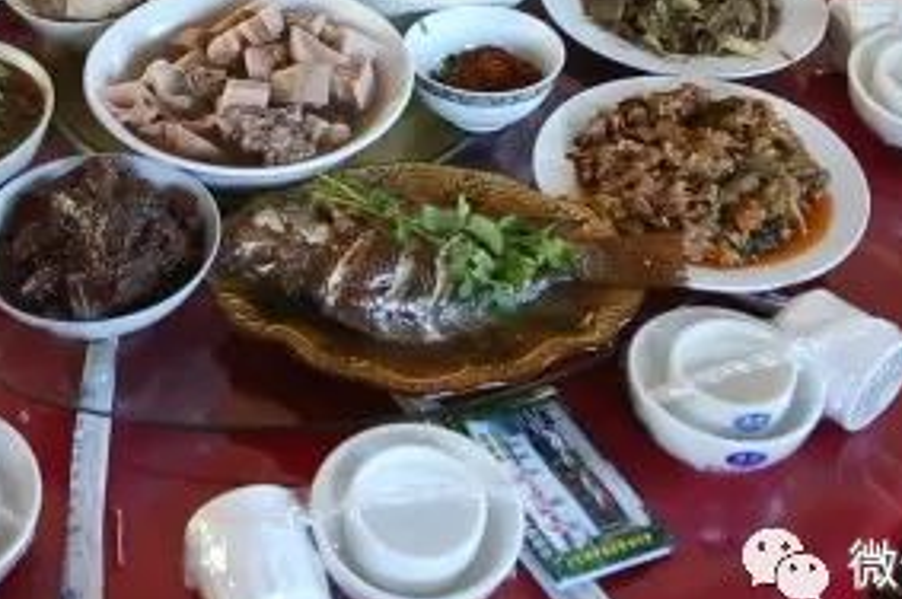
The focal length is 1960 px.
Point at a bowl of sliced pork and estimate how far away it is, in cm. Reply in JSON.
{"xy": [250, 81], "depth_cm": 144.8}
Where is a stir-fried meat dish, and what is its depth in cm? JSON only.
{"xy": [702, 173], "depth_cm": 137.8}
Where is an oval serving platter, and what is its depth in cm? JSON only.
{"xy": [463, 355], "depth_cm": 128.5}
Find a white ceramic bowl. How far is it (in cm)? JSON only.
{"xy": [208, 7], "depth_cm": 155.1}
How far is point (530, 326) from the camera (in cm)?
129.7
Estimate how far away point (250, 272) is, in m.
1.304
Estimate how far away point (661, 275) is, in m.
1.302
